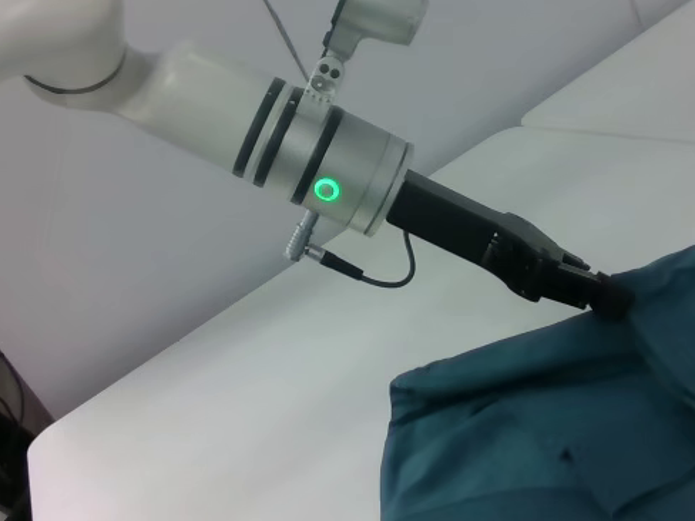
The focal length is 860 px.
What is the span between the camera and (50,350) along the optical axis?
846mm

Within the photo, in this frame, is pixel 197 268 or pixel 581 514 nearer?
pixel 581 514

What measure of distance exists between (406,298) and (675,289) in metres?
0.252

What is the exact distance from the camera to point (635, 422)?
1.441 ft

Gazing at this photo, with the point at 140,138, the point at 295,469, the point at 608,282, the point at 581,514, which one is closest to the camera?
the point at 581,514

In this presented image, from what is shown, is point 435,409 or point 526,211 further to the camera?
point 526,211

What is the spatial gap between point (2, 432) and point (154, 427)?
3.827 ft

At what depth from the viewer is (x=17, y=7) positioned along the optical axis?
0.404m

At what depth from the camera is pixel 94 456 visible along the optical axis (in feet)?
2.379

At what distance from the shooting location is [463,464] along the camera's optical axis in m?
0.474

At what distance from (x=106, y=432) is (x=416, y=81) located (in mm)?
463

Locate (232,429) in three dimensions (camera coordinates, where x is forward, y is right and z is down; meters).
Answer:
(0.651, -0.085, 0.125)

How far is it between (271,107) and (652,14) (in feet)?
2.334

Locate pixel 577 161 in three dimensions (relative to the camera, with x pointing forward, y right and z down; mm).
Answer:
(760, 204, -88)

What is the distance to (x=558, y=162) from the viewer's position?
777mm

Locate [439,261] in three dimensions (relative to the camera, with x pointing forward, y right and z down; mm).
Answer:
(726, 78, 1)

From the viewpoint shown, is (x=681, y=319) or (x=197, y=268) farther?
(x=197, y=268)

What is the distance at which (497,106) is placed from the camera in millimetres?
952

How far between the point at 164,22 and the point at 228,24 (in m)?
0.060

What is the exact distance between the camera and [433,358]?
597mm

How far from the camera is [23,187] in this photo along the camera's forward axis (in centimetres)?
79.3

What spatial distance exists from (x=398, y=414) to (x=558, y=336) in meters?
0.110

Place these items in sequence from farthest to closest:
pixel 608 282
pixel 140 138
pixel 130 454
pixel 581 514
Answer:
pixel 140 138, pixel 130 454, pixel 608 282, pixel 581 514
